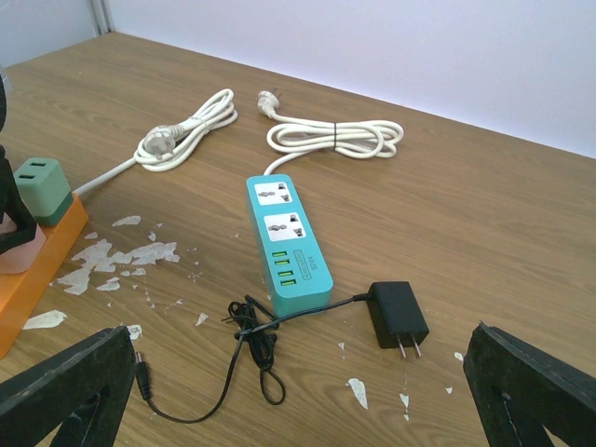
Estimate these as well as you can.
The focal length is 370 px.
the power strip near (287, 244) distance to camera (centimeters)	33
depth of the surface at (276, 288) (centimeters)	29
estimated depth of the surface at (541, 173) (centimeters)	51
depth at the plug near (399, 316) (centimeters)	29
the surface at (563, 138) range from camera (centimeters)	57
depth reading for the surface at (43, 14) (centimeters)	66
